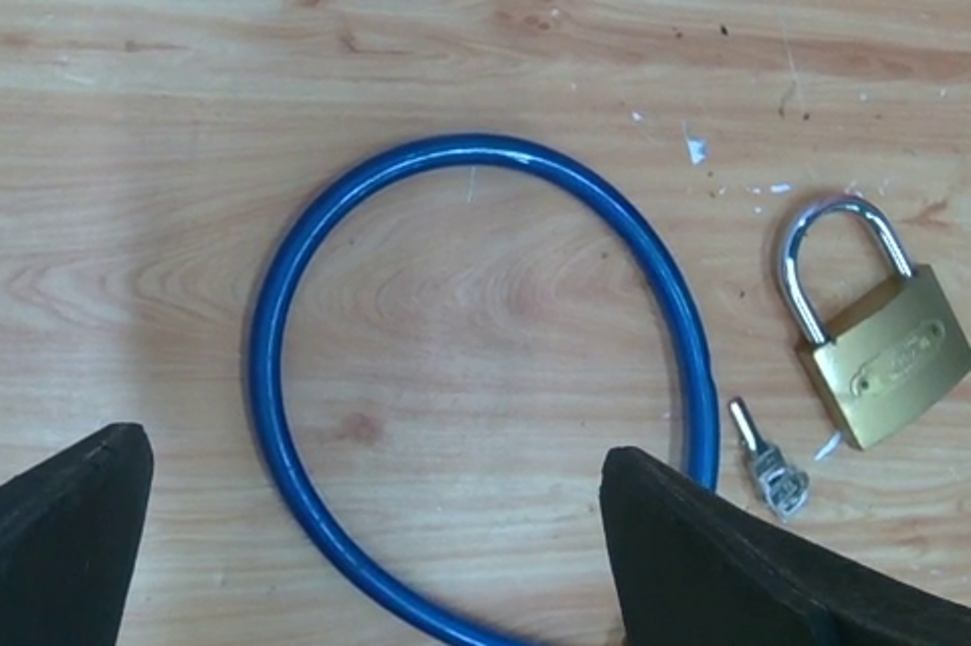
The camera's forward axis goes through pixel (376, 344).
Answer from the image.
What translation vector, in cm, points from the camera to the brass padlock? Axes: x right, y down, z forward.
20.9, 0.7, 35.5
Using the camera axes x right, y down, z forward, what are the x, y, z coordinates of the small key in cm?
16.7, 5.7, 36.0
